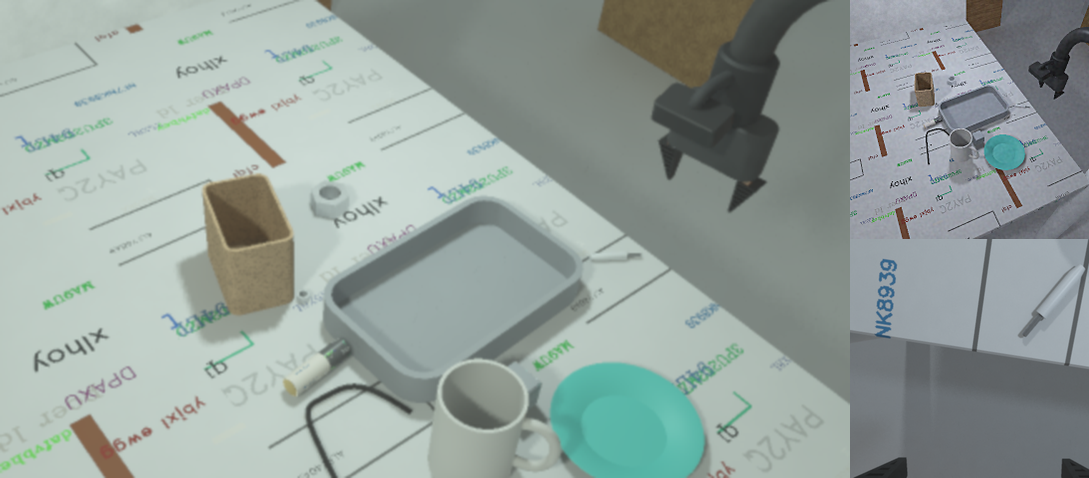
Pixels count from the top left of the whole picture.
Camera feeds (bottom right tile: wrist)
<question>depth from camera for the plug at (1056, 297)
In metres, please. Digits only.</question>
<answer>0.175</answer>
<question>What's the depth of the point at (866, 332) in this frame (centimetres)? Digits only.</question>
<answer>20.6</answer>
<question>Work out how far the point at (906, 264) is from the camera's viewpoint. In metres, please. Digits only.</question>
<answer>0.195</answer>
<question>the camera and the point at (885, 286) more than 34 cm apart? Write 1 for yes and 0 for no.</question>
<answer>0</answer>
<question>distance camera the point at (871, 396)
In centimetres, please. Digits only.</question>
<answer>119.3</answer>
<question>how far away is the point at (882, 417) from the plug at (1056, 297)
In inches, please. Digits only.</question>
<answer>44.9</answer>
